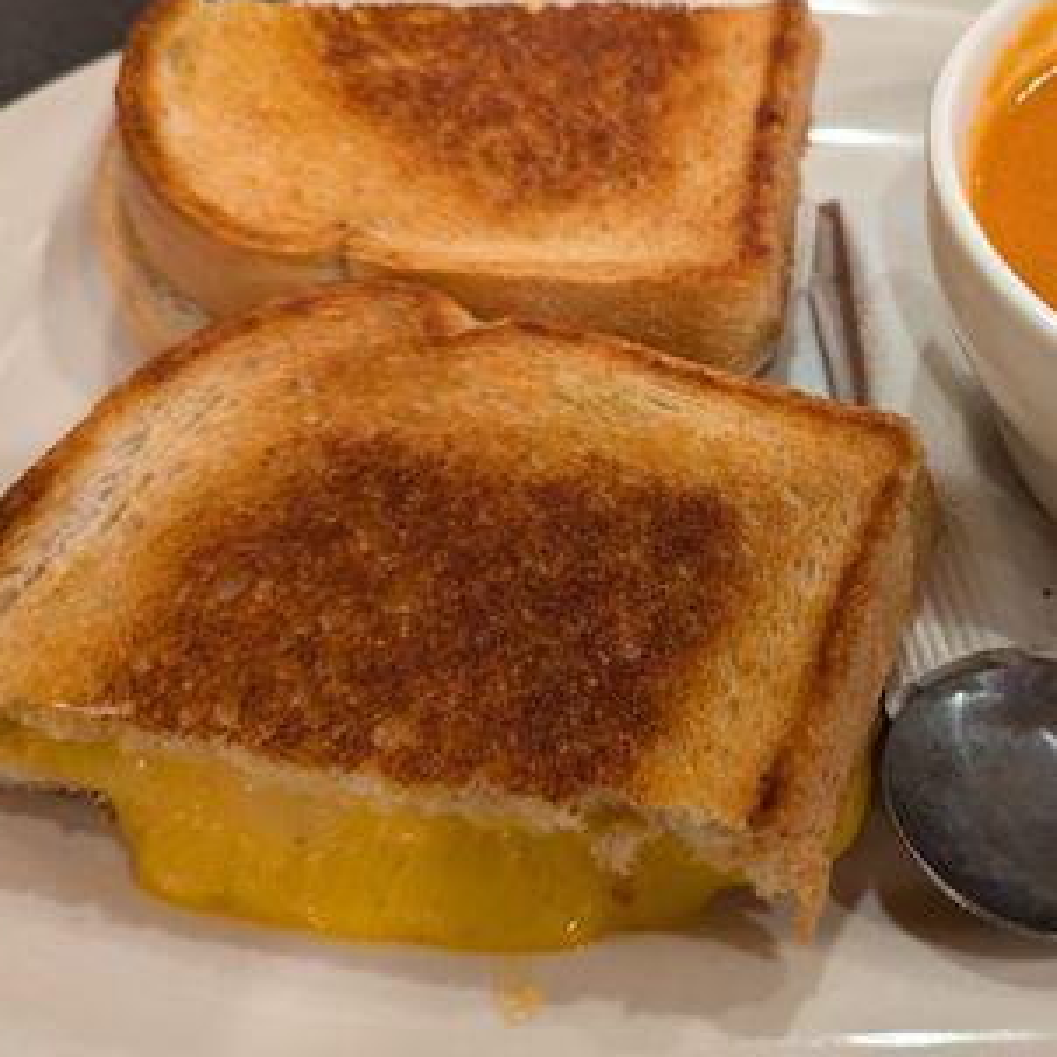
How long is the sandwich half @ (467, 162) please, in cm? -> 10.4cm
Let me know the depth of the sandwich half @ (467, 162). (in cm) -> 32.6cm
